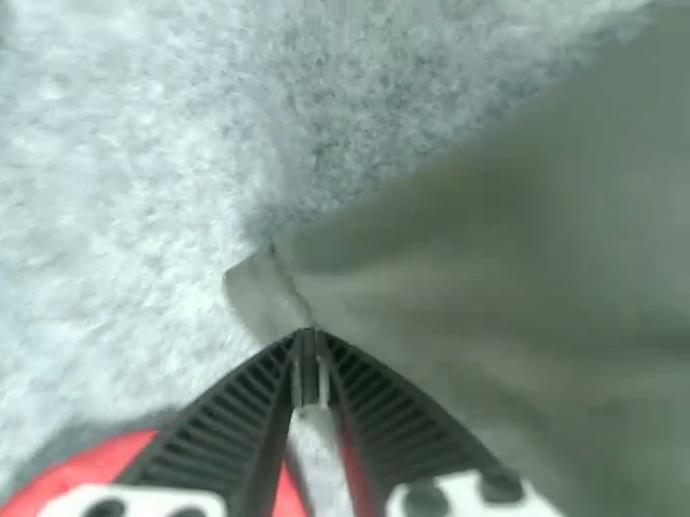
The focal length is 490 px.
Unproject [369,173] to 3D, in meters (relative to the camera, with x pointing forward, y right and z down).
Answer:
(0.154, 0.008, -0.027)

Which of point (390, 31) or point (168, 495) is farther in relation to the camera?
point (390, 31)

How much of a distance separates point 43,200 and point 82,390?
0.076 meters

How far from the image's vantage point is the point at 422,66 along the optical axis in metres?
0.141

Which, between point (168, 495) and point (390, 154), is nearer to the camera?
point (168, 495)

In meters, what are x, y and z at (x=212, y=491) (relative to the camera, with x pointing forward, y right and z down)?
(0.078, -0.021, 0.037)

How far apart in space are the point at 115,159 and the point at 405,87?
9.3 centimetres

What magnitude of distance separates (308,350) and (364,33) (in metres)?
0.089

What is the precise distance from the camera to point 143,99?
0.148 meters

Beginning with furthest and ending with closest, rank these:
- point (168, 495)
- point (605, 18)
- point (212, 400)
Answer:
point (605, 18) → point (212, 400) → point (168, 495)

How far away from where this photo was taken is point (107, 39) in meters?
0.142

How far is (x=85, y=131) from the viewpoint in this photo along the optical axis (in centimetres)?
15.2

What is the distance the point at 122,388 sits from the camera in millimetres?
188

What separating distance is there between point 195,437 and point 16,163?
12.2 centimetres

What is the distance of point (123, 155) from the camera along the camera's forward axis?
0.155 metres

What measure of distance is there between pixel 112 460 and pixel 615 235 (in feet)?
0.595

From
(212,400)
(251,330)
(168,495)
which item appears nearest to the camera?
(168,495)

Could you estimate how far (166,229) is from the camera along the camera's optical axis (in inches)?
6.43

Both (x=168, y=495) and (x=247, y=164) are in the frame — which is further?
(x=247, y=164)

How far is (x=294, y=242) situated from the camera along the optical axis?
154 mm

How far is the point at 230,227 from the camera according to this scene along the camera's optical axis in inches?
6.37

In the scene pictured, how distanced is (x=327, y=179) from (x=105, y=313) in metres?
0.095

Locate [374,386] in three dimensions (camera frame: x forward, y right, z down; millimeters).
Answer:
(105, 7, 27)
